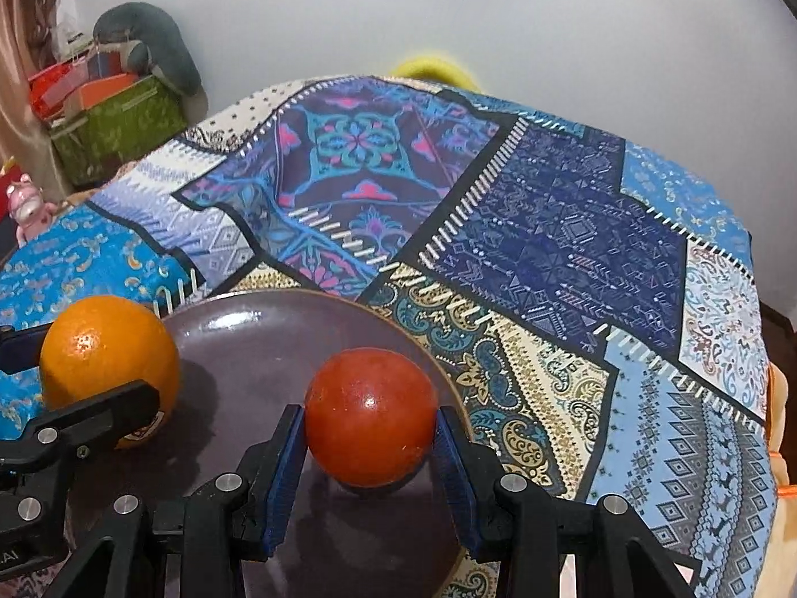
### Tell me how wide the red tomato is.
4.2 centimetres

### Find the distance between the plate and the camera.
11.1 centimetres

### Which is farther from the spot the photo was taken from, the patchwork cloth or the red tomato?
the patchwork cloth

